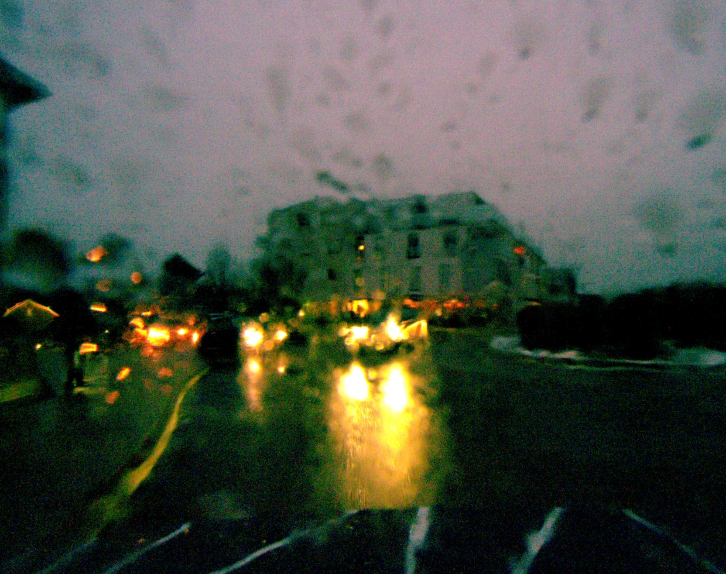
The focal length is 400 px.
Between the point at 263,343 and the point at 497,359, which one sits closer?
the point at 497,359

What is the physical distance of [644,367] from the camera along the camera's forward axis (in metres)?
7.83

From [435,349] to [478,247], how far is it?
21.1 m

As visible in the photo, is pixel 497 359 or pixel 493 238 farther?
pixel 493 238

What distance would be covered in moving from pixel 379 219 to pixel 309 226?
8470 millimetres

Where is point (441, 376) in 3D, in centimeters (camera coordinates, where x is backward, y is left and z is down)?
(-940, -193, 217)

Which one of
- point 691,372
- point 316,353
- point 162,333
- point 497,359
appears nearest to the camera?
point 691,372

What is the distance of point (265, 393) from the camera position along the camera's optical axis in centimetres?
852

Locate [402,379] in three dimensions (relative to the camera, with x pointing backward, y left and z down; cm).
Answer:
(-934, -97, 220)

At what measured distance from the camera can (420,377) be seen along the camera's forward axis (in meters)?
9.33

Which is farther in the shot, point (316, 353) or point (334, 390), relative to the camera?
point (316, 353)

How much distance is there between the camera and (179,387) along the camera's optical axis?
887 cm

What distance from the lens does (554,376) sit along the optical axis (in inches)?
322

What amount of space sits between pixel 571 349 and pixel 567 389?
5.03 metres

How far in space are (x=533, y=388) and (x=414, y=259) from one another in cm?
3065

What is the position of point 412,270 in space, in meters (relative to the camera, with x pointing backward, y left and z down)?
(-37.73, -4.87, -1.60)

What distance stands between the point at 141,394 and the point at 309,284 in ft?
118

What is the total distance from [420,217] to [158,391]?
104 ft

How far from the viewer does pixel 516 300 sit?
40.8 metres

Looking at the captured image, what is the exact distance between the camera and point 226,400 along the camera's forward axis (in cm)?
794

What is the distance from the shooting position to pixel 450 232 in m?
35.5

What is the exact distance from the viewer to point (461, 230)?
115 feet

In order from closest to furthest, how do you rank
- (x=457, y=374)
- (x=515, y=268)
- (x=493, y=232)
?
1. (x=457, y=374)
2. (x=493, y=232)
3. (x=515, y=268)
